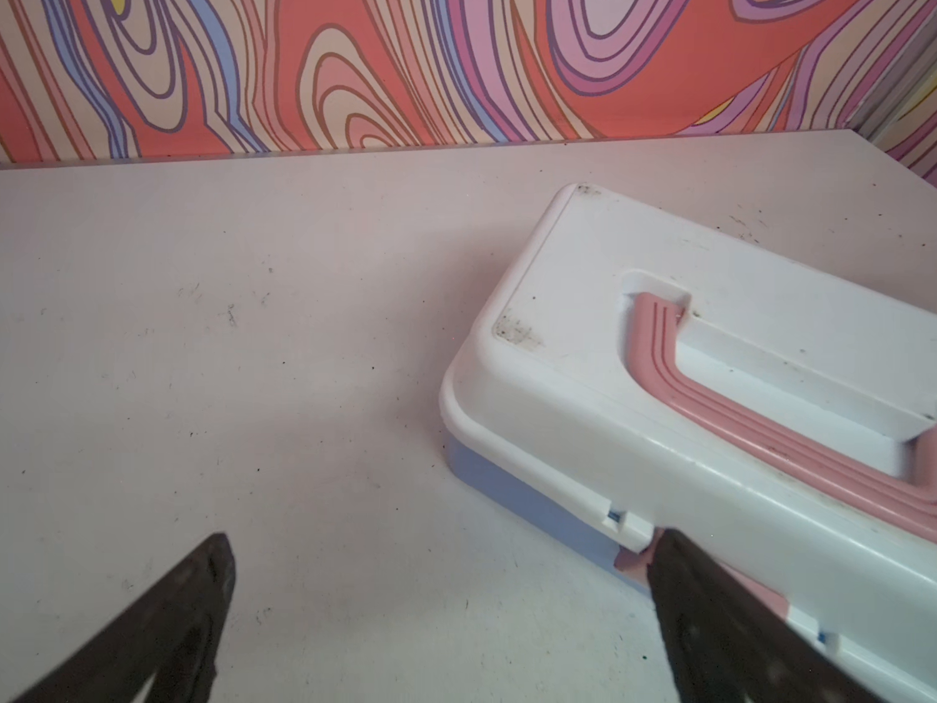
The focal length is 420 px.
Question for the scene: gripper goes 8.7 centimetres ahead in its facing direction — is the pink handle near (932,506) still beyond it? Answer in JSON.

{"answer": false}

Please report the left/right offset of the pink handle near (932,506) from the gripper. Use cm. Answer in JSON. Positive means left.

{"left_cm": -17.3}

